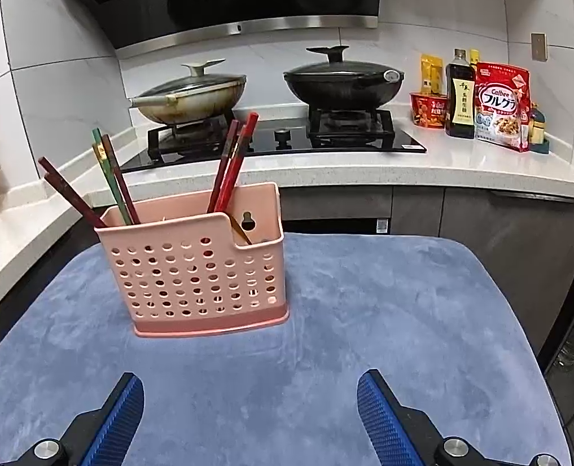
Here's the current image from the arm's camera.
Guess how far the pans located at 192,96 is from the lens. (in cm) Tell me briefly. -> I'd say 81.1 cm.
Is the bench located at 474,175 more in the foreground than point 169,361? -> no
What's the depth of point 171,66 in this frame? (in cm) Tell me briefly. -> Maybe 112.9 cm.
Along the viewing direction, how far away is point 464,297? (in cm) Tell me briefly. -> 40.9 cm from the camera.
